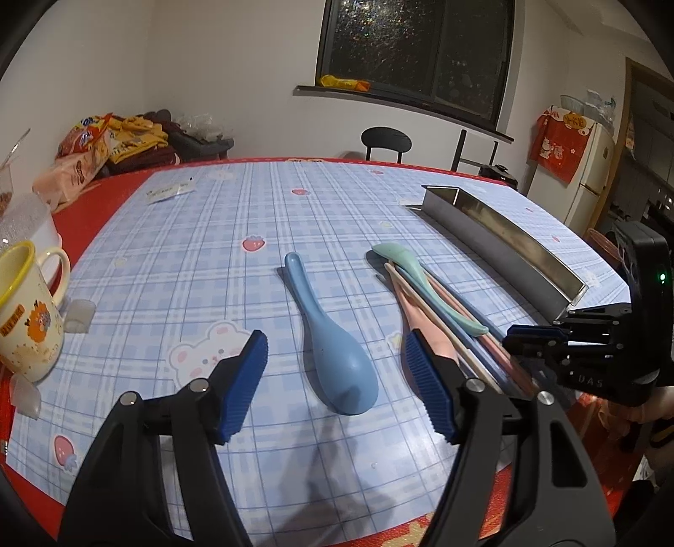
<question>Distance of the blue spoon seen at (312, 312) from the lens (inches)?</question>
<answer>Close to 7.8 in.</answer>
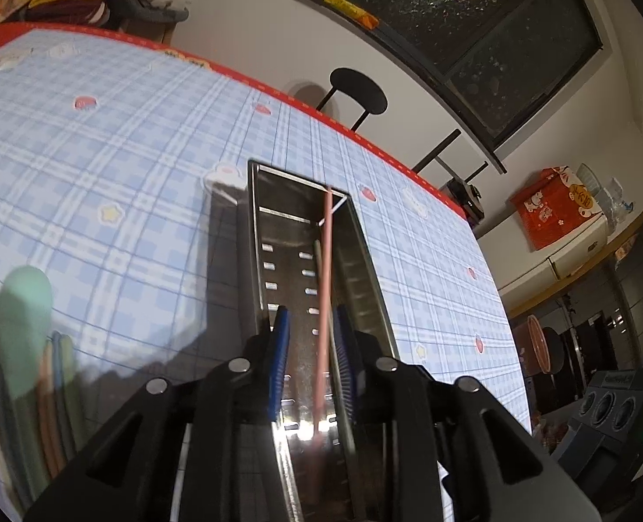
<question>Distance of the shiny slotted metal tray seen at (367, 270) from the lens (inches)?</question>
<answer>Close to 7.8 in.</answer>
